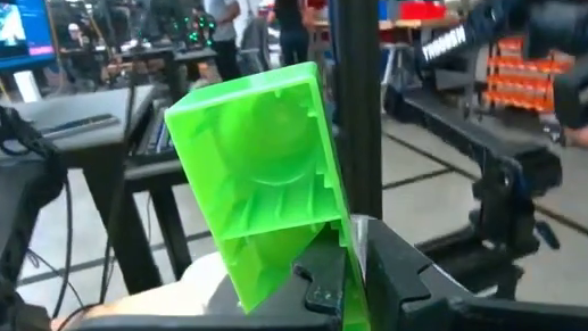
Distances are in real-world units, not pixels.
If I drew a straight line from the spot at pixel <362, 97> to the spot at pixel <126, 281>, how long would it be? No need to be exact. Spell it out.
Seventy-five centimetres.
So how far away from us is the spot at pixel <497, 101> in this picture? No need to be exact. Spell it out.
Three hundred fourteen centimetres.
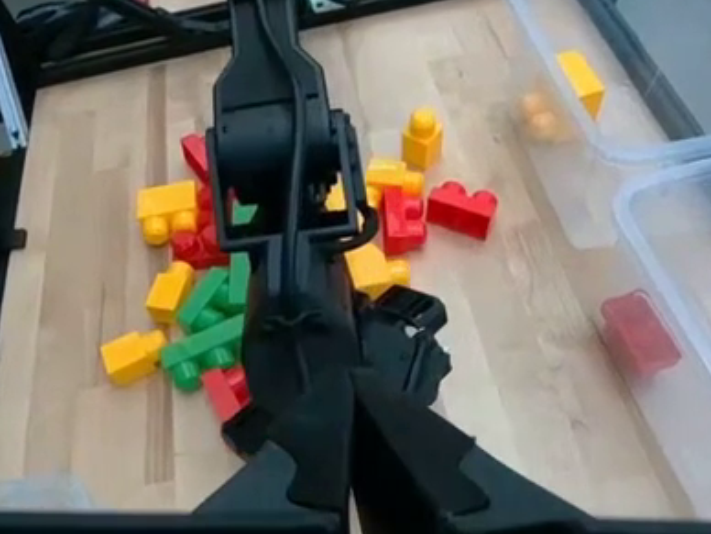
If I drew a straight line from the spot at pixel <512, 96> to the spot at pixel <35, 111>, how long would it be? No need to be exact. Spell it out.
Sixty-one centimetres.
So how far away from us is the spot at pixel <429, 105> in this picture? No need to be exact. Spell it out.
Seventy-one centimetres.
